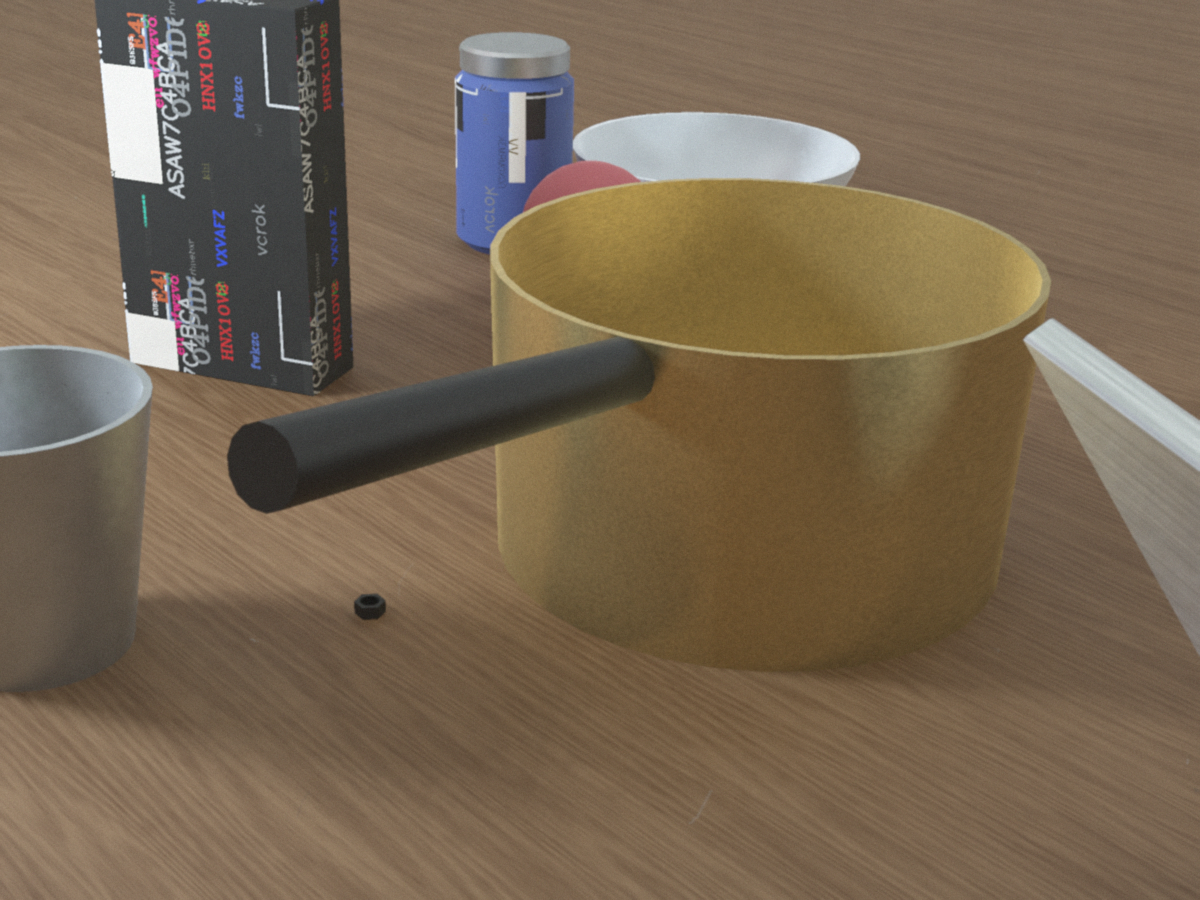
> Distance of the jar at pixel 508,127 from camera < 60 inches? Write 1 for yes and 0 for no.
1
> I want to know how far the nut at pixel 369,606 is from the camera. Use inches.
23 inches
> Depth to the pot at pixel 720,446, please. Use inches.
21 inches
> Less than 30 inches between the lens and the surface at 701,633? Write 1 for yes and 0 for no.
1
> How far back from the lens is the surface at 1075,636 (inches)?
23 inches
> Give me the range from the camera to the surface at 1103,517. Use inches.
26 inches
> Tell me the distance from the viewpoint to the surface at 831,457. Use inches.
21 inches
